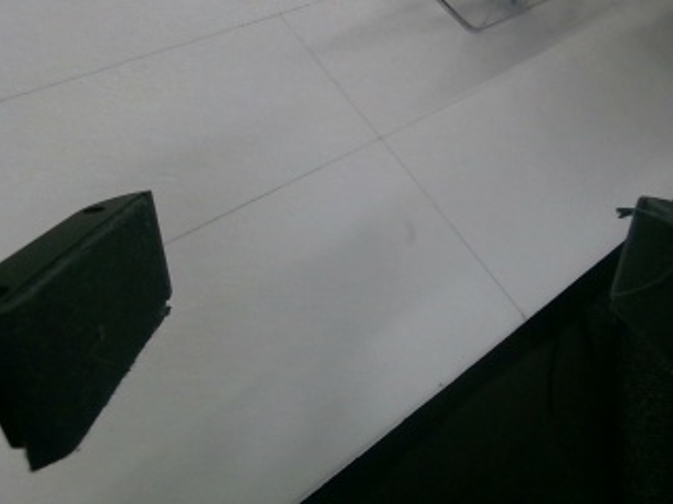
Input: Is the point at column 348, row 467 farther from the camera than the point at column 156, row 194, or is it the other way around? Return JSON.
Output: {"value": "point at column 156, row 194"}
Input: Estimate the camera's range to the point at column 316, row 257. In centimetres, please. Return JSON.
Output: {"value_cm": 19.0}
Input: So how far away from us is the point at column 655, row 425 in this picture in centimetres? Return JSON.
Output: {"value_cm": 21.1}
Input: Is the point at column 303, row 318 less than 10 centimeters out from the lens? Return JSON.
Output: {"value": false}
Input: What's the depth to the point at column 619, row 358 in centimetres? Return JSON.
Output: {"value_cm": 23.8}
Input: Let me know the depth of the point at column 343, row 295. In centimetres, please. Return JSON.
Output: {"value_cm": 18.5}
Input: Say how far the point at column 316, row 257 is from the point at column 303, row 318. In centimetres, please. Return JSON.
Output: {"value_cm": 2.7}
